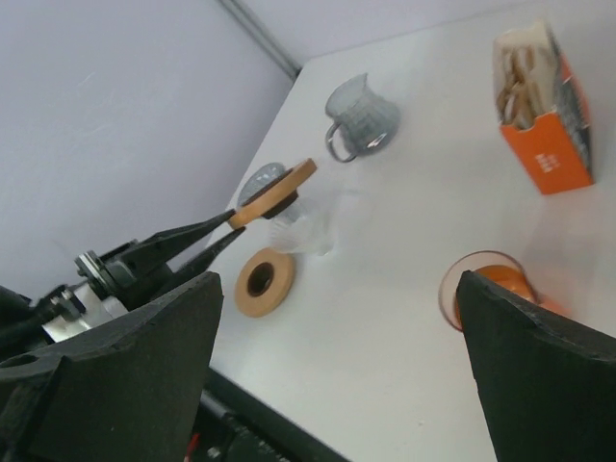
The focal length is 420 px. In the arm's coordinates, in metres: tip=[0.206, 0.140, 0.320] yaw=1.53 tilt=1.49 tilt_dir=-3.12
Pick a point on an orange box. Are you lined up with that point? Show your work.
Orange box: pixel (540, 100)
Going straight down, the gripper lands at: (554, 406)
Gap right in the picture ~ 0.076 m, ignoring height (the point only appears left of the landing spot because of the viewpoint)
Gap up in the picture ~ 0.244 m
Picture right, in the arm's axes = (cos(yaw), sin(yaw)) = (cos(1.53), sin(1.53)) = (0.041, 0.999)
Picture up, in the arm's axes = (-sin(yaw), cos(yaw)) = (-0.999, 0.041)
Move = gap right * picture right + gap up * picture up = 0.076 * (0.041, 0.999) + 0.244 * (-0.999, 0.041) = (-0.241, 0.086) m
Goal = tip + move = (0.206, 0.140) + (-0.241, 0.086) = (-0.035, 0.226) m
Length of the move = sqrt((-0.241)**2 + 0.086**2) = 0.256 m
Lined up (within 0.02 m)? 0.256 >= 0.02, so no
